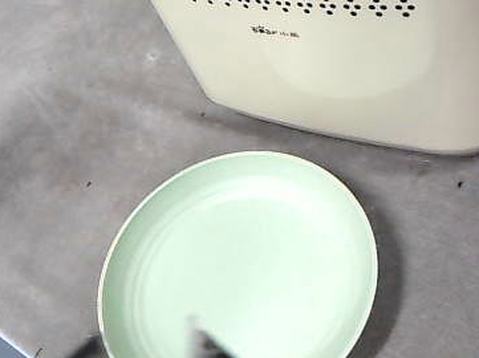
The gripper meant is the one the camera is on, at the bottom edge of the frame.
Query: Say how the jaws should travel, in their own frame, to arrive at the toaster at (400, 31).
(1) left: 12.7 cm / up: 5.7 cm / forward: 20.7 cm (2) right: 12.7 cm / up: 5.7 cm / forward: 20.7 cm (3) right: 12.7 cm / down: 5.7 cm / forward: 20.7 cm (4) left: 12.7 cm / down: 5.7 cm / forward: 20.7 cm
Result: 2
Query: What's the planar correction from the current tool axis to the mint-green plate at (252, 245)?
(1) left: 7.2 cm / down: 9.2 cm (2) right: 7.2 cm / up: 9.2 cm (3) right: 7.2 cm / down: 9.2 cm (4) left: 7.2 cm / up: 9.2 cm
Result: 3
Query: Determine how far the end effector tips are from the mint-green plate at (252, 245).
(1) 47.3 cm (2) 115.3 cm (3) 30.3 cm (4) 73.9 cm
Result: 3
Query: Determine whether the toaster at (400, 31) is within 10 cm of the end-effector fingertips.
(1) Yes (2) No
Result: 2
